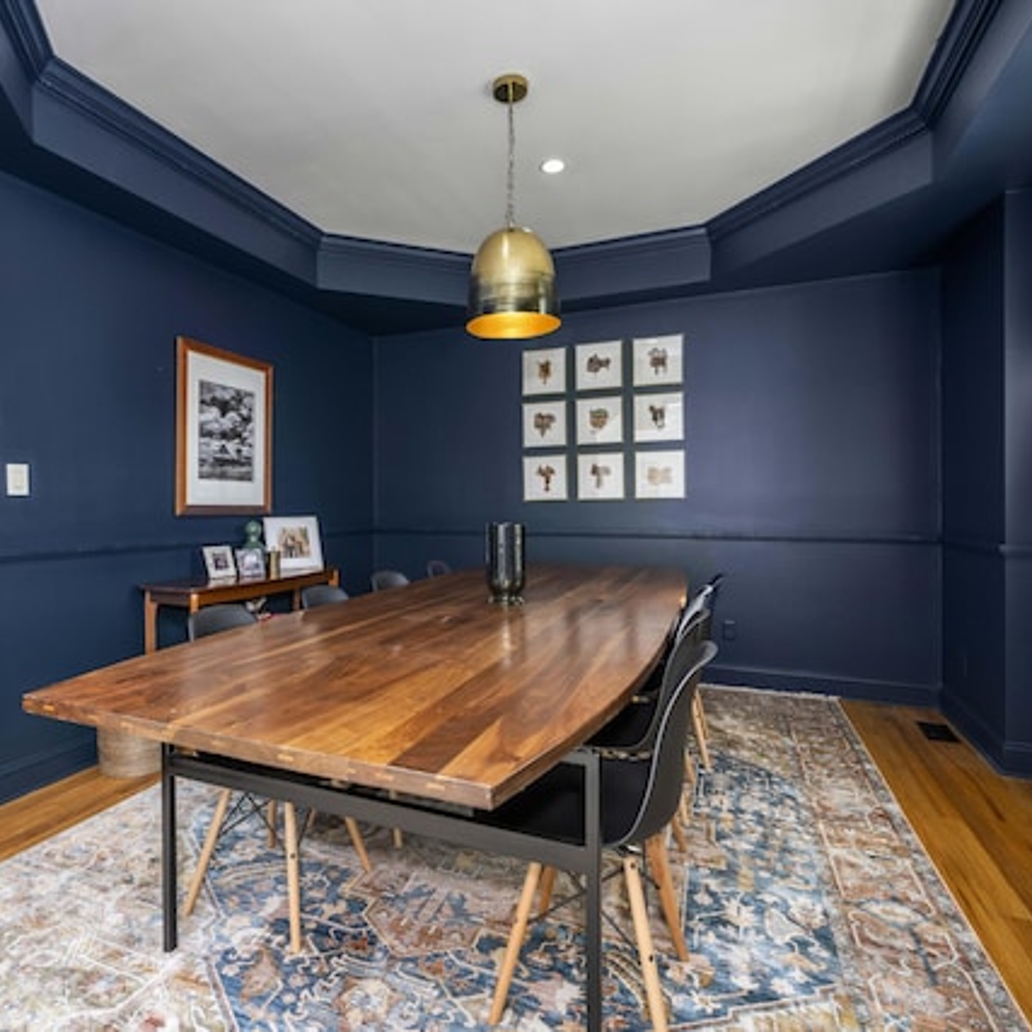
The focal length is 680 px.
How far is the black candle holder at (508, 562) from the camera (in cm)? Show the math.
Edges: (506, 521), (506, 603)
Actual size ~ 31.5 cm
Size in pixels = 603 - 521 = 82 px
Depth = focal length * actual size / size in pixels = 680 * 31.5 / 82 = 261.2 cm
